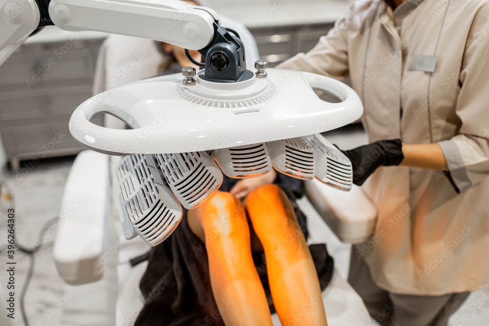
the bed armrest at column 83, row 220 width across = 12 centimetres
the white plastic housing at column 213, row 112 major axis length = 53 centimetres
length estimate for the vent grille at column 227, row 102 = 18 centimetres
the bed armrest at column 83, row 220 compared to the vent grille at column 227, row 102, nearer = the vent grille
the vent grille at column 227, row 102 to the bed armrest at column 83, row 220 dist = 55 centimetres
camera depth of the white plastic housing at column 213, row 112 = 91 centimetres
the black latex glove at column 373, row 158 / the white plastic housing at column 213, row 112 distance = 44 centimetres
